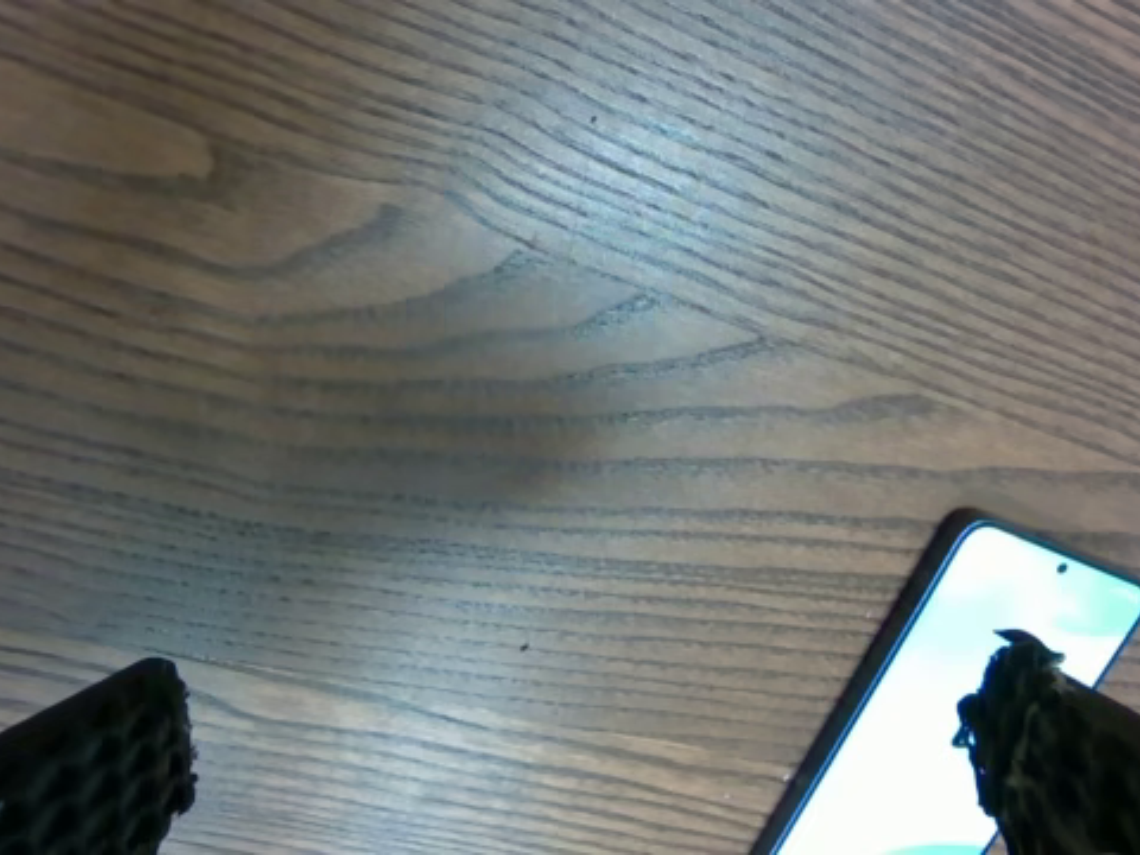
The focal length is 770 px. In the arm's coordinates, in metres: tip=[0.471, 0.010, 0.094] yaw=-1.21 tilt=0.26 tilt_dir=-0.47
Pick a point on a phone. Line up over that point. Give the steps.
Phone: pixel (882, 799)
Going straight down, the gripper lands at: (480, 451)
Error right in the image ~ 0.123 m
Error up in the image ~ -0.120 m
Image right, in the arm's axes = (cos(yaw), sin(yaw)) = (cos(-1.21), sin(-1.21)) = (0.353, -0.936)
Image up, in the arm's axes = (-sin(yaw), cos(yaw)) = (0.936, 0.353)
Move = error right * image right + error up * image up = 0.123 * (0.353, -0.936) + (-0.120) * (0.936, 0.353) = (-0.069, -0.157) m
Target = tip + move = (0.471, 0.010) + (-0.069, -0.157) = (0.402, -0.147) m
Length of the move = sqrt((-0.069)**2 + (-0.157)**2) = 0.171 m
Lined up already (within 0.02 m)? 0.171 >= 0.02, so no
